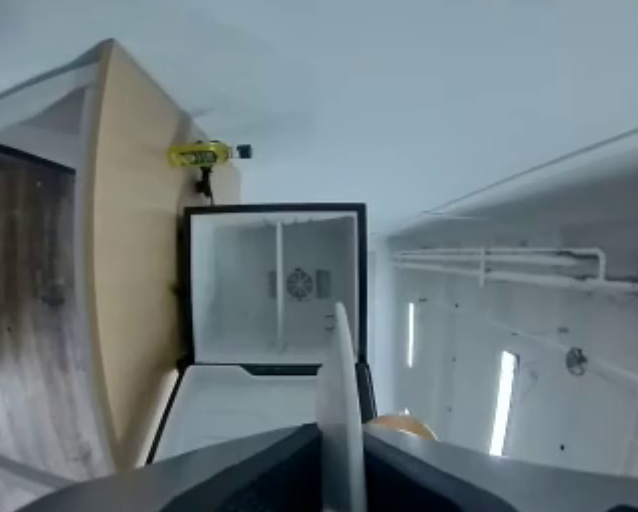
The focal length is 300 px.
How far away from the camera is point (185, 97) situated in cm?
66.9

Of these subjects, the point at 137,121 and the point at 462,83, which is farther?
the point at 462,83

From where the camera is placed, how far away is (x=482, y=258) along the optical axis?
2.646 meters

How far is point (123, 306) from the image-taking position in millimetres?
482

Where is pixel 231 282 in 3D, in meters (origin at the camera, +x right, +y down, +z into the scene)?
(-0.259, 0.076, 0.875)

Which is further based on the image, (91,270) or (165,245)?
(165,245)

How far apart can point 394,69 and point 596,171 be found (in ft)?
3.920

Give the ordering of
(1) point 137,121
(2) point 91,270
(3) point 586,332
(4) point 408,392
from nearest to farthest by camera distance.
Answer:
(2) point 91,270
(1) point 137,121
(3) point 586,332
(4) point 408,392

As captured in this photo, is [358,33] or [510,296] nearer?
[358,33]

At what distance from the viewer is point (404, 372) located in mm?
5099

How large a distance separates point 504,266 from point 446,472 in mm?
2870

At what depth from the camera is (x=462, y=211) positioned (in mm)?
2489

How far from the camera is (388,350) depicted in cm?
524.8

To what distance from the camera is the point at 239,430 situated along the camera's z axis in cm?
51.6

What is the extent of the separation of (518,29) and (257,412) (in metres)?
0.864

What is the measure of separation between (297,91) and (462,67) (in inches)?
14.74

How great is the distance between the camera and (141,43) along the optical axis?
0.448 meters

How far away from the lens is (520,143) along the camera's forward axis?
0.920 m

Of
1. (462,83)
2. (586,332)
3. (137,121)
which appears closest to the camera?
(137,121)

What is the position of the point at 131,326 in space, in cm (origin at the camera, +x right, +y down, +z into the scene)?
(-35.0, 12.7, 50.2)

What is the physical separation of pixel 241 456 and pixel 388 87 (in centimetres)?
76.7

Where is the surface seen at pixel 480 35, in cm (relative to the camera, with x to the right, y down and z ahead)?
(28.6, -40.1, 44.3)

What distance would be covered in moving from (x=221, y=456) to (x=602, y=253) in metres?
2.058
